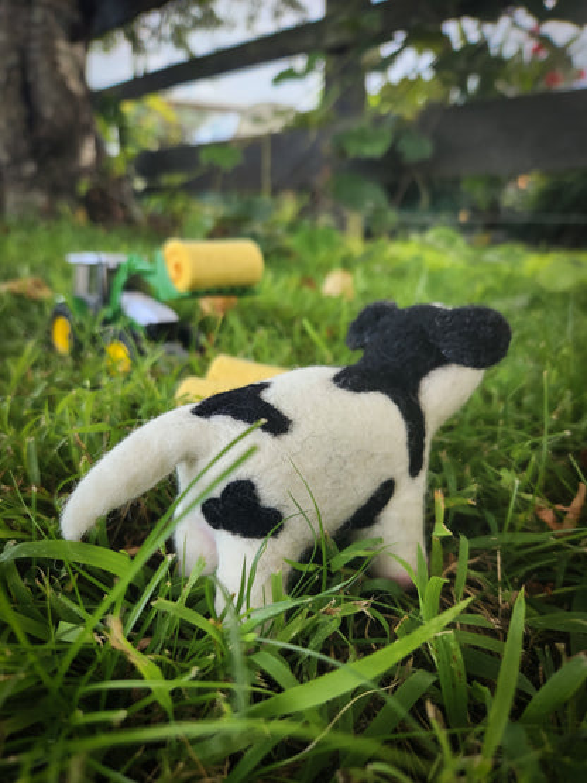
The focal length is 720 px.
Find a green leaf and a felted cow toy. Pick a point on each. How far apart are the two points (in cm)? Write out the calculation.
Green leaf: pixel (354, 670), depth: about 19.2 cm
Felted cow toy: pixel (306, 450), depth: about 23.2 cm
Gap in the image plane: about 5.6 cm
Depth gap = 23.2 - 19.2 = 4.0 cm
Straight-line distance = sqrt(gap in the image plane^2 + depth gap^2) = sqrt(5.6^2 + 4.0^2) = 6.9 cm
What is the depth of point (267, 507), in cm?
22.6
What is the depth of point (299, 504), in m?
0.231
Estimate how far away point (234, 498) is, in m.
0.223
